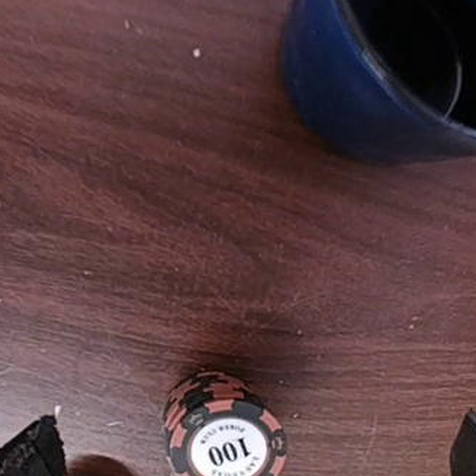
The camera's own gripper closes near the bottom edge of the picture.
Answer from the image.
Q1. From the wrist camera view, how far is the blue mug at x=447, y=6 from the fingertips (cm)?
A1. 17.3

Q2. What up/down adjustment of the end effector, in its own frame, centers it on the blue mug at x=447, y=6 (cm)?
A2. 8.3 up

